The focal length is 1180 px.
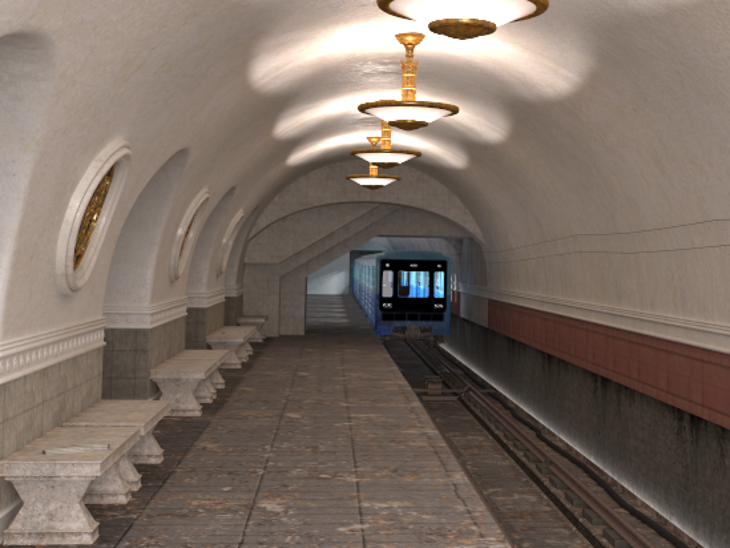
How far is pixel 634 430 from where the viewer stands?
560 inches

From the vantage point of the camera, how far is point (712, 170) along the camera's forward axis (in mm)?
9885

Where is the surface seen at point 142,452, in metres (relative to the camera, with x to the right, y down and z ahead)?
(-1.88, 1.51, 10.40)

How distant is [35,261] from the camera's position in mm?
7947

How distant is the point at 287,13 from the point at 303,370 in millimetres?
10377

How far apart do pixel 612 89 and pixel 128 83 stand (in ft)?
15.5

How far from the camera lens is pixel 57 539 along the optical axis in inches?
295

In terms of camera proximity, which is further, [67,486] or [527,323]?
[527,323]

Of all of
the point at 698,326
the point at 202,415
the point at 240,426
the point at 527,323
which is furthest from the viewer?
the point at 527,323

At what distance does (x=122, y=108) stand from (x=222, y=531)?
2.99 meters

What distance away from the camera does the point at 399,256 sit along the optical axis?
3358cm

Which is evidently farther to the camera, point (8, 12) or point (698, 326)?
point (698, 326)

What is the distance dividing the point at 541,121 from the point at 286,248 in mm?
13580

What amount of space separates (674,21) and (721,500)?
197 inches

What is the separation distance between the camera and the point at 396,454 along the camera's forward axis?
10.9 meters

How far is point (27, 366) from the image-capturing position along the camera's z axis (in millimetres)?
8054

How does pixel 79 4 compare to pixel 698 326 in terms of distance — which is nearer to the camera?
pixel 79 4

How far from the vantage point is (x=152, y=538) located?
302 inches

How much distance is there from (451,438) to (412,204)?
24.8 ft

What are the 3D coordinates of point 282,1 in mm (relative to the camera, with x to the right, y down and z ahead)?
(-636, -2092, 9020)

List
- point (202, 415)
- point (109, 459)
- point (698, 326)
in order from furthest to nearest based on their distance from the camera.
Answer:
point (202, 415)
point (698, 326)
point (109, 459)

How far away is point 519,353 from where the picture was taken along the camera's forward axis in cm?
2306

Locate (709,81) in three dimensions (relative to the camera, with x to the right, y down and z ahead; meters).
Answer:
(2.60, -1.45, 8.67)
